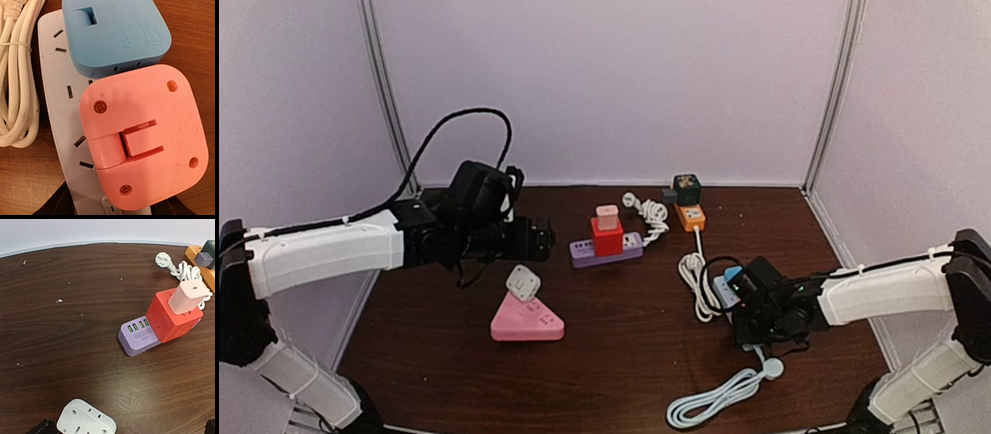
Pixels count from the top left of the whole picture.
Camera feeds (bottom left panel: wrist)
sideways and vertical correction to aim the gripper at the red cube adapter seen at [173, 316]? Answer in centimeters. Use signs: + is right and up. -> (+5.9, +1.5)
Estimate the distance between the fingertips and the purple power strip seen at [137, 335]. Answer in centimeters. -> 20.3
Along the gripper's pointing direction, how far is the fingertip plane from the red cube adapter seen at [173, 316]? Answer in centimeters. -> 17.1
